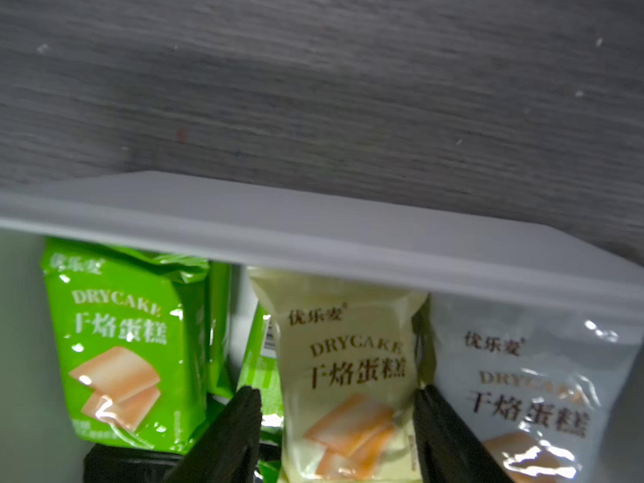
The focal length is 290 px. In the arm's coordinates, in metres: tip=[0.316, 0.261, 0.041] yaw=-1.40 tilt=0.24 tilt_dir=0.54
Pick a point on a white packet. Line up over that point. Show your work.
White packet: pixel (535, 398)
Where the gripper would land: (348, 398)
Offset right in the picture ~ 0.053 m
Offset up in the picture ~ 0.010 m
Picture right, in the arm's axes = (cos(yaw), sin(yaw)) = (cos(-1.40), sin(-1.40)) = (0.170, -0.985)
Picture up, in the arm's axes = (-sin(yaw), cos(yaw)) = (0.985, 0.170)
Move = offset right * picture right + offset up * picture up = 0.053 * (0.170, -0.985) + 0.010 * (0.985, 0.170) = (0.019, -0.051) m
Target = tip + move = (0.316, 0.261) + (0.019, -0.051) = (0.335, 0.210) m
Length of the move = sqrt(0.019**2 + (-0.051)**2) = 0.054 m
Already lined up (within 0.02 m)? 0.054 >= 0.02, so no
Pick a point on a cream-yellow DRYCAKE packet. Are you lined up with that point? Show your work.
Cream-yellow DRYCAKE packet: pixel (346, 368)
Where the gripper would land: (348, 398)
Offset right in the picture ~ 0.000 m
Offset up in the picture ~ 0.022 m
Picture right, in the arm's axes = (cos(yaw), sin(yaw)) = (cos(-1.40), sin(-1.40)) = (0.170, -0.985)
Picture up, in the arm's axes = (-sin(yaw), cos(yaw)) = (0.985, 0.170)
Move = offset right * picture right + offset up * picture up = 0.000 * (0.170, -0.985) + 0.022 * (0.985, 0.170) = (0.022, 0.004) m
Target = tip + move = (0.316, 0.261) + (0.022, 0.004) = (0.338, 0.265) m
Length of the move = sqrt(0.022**2 + 0.004**2) = 0.022 m
Lined up (within 0.02 m)? 0.022 >= 0.02, so no
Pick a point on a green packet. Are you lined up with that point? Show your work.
Green packet: pixel (124, 345)
Where the gripper would land: (348, 398)
Offset right in the picture ~ -0.069 m
Offset up in the picture ~ 0.019 m
Picture right, in the arm's axes = (cos(yaw), sin(yaw)) = (cos(-1.40), sin(-1.40)) = (0.170, -0.985)
Picture up, in the arm's axes = (-sin(yaw), cos(yaw)) = (0.985, 0.170)
Move = offset right * picture right + offset up * picture up = -0.069 * (0.170, -0.985) + 0.019 * (0.985, 0.170) = (0.007, 0.071) m
Target = tip + move = (0.316, 0.261) + (0.007, 0.071) = (0.323, 0.332) m
Length of the move = sqrt(0.007**2 + 0.071**2) = 0.071 m
Lined up (within 0.02 m)? 0.071 >= 0.02, so no
